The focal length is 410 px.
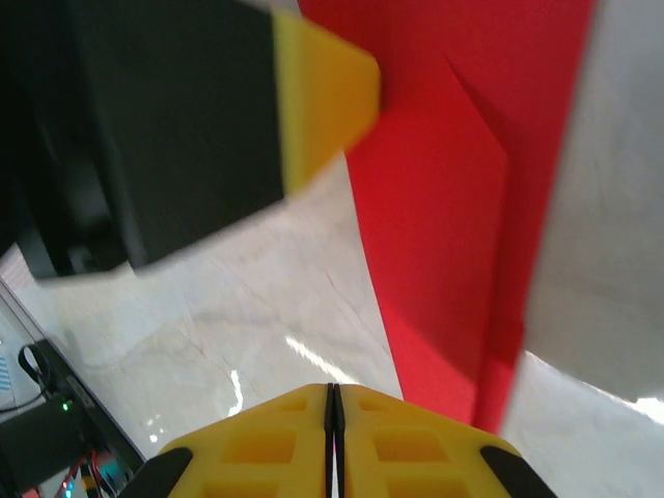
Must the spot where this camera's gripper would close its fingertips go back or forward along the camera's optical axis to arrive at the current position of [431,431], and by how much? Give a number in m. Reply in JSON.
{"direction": "back", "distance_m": 0.026}

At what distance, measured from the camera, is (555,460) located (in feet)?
0.335

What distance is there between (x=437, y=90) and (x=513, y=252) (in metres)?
0.042

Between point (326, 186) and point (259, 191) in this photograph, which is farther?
point (326, 186)

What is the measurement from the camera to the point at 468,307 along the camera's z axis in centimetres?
10.7

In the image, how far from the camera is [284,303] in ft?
0.505

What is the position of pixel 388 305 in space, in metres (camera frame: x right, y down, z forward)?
(0.019, 0.017, 0.123)

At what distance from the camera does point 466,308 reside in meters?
0.107

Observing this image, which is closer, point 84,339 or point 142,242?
point 142,242

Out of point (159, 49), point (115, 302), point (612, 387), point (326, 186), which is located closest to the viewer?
point (159, 49)

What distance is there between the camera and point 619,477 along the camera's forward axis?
94mm

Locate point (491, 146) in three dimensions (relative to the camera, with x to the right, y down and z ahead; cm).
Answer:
(3.7, -2.4, 9.3)

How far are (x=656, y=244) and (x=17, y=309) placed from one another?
1.847ft

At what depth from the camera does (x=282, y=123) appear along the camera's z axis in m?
0.077

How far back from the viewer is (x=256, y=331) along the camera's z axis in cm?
17.0

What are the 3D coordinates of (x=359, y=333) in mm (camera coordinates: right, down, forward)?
(11, 27, 134)

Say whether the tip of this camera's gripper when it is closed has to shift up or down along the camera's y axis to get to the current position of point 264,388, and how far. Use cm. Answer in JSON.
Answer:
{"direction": "down", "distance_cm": 2.6}

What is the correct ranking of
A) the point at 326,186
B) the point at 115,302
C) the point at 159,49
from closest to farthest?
the point at 159,49, the point at 326,186, the point at 115,302

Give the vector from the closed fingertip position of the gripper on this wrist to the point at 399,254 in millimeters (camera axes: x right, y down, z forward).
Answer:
(19, -34, 23)

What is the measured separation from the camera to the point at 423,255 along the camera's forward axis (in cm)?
11.1

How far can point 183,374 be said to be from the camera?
228 mm

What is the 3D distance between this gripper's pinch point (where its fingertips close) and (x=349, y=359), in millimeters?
48

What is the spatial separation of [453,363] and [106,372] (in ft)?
0.971

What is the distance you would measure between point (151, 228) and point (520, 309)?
0.085 m

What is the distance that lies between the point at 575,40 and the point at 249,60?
0.204 feet

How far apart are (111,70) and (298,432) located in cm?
6.6
